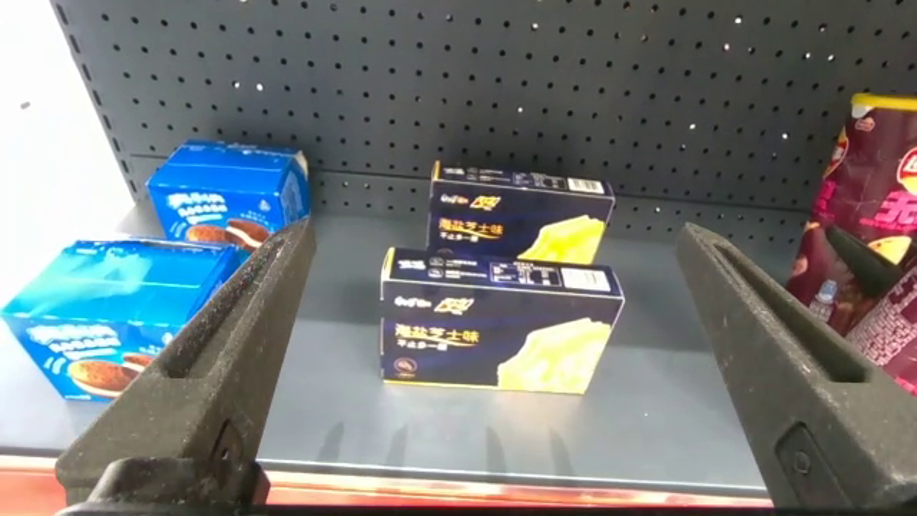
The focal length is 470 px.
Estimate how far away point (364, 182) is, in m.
0.522
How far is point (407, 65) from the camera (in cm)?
46.7
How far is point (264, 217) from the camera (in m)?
0.406
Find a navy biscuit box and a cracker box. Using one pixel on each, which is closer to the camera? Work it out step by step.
Navy biscuit box: at (497, 323), depth ~ 31.9 cm
Cracker box: at (106, 306), depth ~ 27.6 cm
Depths: 27.6 < 31.9
Closer: cracker box
